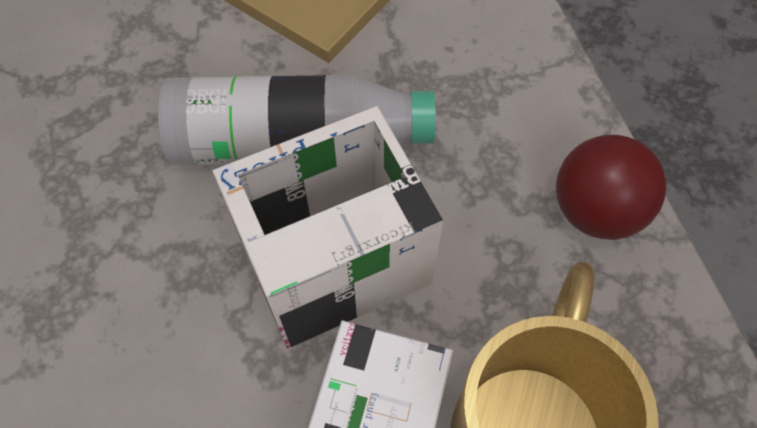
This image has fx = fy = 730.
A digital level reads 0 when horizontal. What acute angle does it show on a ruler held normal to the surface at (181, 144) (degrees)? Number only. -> 26
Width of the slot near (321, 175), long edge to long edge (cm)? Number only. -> 3.5
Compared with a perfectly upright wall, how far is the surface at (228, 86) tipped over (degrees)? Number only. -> 76
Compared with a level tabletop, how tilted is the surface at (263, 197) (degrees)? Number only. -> 90
